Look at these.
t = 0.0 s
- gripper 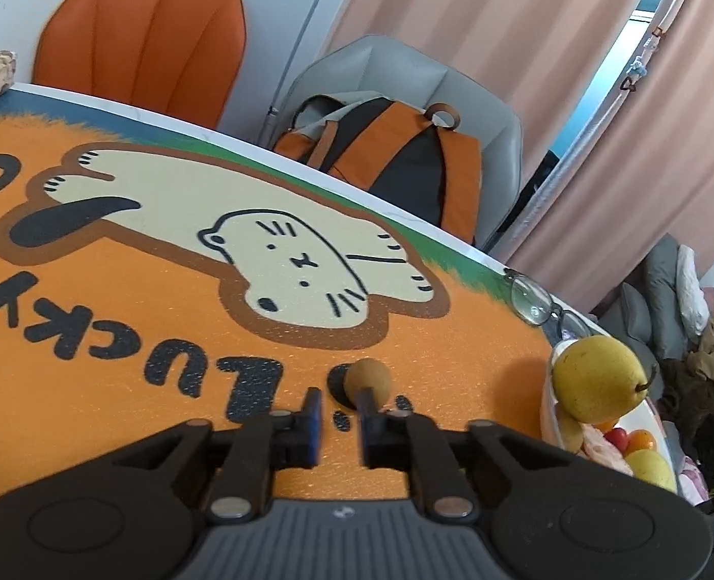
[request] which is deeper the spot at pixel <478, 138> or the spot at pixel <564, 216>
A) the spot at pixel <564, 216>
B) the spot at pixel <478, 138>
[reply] A) the spot at pixel <564, 216>
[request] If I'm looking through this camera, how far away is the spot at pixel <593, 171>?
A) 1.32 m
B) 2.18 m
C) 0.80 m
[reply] A) 1.32 m
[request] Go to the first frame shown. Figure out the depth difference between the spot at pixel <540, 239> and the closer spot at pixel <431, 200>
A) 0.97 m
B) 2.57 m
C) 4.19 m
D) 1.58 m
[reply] A) 0.97 m
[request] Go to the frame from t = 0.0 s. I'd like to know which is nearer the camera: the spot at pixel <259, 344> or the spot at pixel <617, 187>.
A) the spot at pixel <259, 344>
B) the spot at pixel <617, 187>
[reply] A) the spot at pixel <259, 344>
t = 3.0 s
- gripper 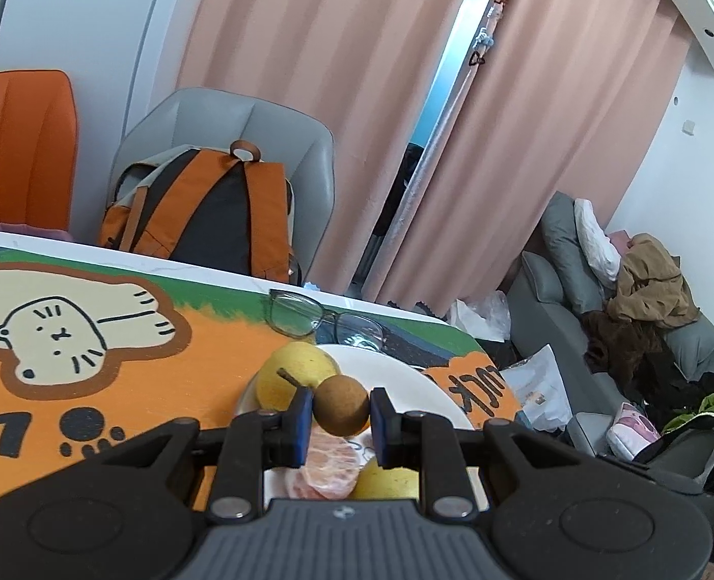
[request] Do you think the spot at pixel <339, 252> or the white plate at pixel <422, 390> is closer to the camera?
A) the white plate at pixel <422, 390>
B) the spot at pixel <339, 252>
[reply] A) the white plate at pixel <422, 390>
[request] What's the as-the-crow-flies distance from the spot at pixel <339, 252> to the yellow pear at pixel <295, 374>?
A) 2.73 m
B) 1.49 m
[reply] B) 1.49 m
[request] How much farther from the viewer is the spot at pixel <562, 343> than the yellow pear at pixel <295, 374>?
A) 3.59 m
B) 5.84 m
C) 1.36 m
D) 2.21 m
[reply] C) 1.36 m
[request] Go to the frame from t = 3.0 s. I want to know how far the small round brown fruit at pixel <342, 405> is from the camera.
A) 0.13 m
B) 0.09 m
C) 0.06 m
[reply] A) 0.13 m
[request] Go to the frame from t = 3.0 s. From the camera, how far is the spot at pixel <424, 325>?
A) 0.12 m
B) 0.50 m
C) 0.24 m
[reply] B) 0.50 m
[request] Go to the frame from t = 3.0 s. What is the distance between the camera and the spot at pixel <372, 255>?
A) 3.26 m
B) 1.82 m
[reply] B) 1.82 m
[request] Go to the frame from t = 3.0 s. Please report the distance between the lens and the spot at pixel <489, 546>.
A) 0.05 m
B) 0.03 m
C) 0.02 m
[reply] A) 0.05 m
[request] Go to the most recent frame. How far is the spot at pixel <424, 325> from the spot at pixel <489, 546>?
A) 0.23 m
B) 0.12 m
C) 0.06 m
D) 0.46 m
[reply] D) 0.46 m
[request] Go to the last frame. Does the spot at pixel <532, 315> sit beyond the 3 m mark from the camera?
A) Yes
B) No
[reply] B) No
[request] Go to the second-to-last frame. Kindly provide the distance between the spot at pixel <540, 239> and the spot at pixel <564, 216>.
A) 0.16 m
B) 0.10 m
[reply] A) 0.16 m
